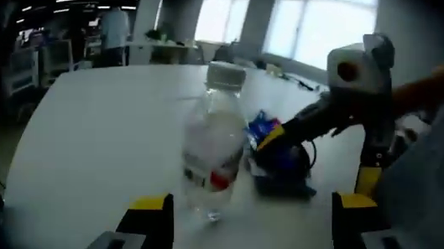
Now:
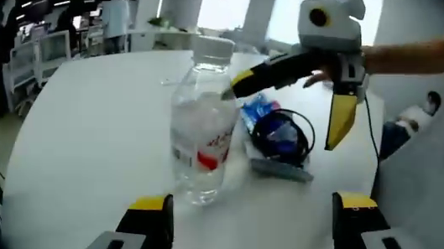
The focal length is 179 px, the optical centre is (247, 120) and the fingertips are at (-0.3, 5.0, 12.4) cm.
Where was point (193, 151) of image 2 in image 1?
[207, 172]
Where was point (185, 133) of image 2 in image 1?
[199, 154]
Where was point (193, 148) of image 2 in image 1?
[207, 170]
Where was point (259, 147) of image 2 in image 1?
[262, 163]
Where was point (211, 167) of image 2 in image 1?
[222, 187]
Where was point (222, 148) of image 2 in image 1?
[232, 168]
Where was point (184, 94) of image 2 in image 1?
[197, 117]
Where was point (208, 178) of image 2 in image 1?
[217, 196]
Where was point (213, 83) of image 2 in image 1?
[226, 108]
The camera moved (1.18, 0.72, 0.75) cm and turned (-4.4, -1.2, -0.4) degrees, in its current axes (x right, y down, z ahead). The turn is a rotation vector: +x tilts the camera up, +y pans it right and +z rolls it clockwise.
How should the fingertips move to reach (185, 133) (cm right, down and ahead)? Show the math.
Same point in image 1: (199, 154)
Lens distortion: small
With the camera's turn undone = (199, 154) rotated by (4.4, 1.2, 0.4) degrees = (203, 139)
Parallax in x = 203 - 185 = 18 px
Pixels from centre = 203 - 247 = -44 px
Depth = (focal length · move right - pixels from centre · move ahead) / parallax = (179 · 1.18 - (-44) · 0.75) / 18 = (211.22 - (-33)) / 18 = 244.22 / 18 = 13.6 cm
Right of the camera ≈ -4.9 cm
Down from the camera ≈ 1.0 cm
From the fingertips = (right, down, depth) - fingertips = (-4.9, 1.0, 13.6) - (-0.3, 5.0, 12.4) = (-4.6, -4.0, 1.2) cm
Between the fingers? no
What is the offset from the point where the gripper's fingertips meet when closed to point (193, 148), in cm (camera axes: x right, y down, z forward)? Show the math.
Same point in image 1: (207, 170)
Lens distortion: small
With the camera's turn undone = (207, 170) rotated by (4.4, 1.2, 0.4) degrees = (211, 155)
Parallax in x = 211 - 193 = 18 px
Pixels from centre = 211 - 247 = -36 px
Depth = (focal length · move right - pixels from centre · move ahead) / parallax = (179 · 1.18 - (-36) · 0.75) / 18 = (211.22 - (-27)) / 18 = 238.22 / 18 = 13.2 cm
Right of the camera ≈ -4.2 cm
Down from the camera ≈ 2.2 cm
From the fingertips = (right, down, depth) - fingertips = (-4.2, 2.2, 13.2) - (-0.3, 5.0, 12.4) = (-3.9, -2.8, 0.8) cm
Between the fingers? no
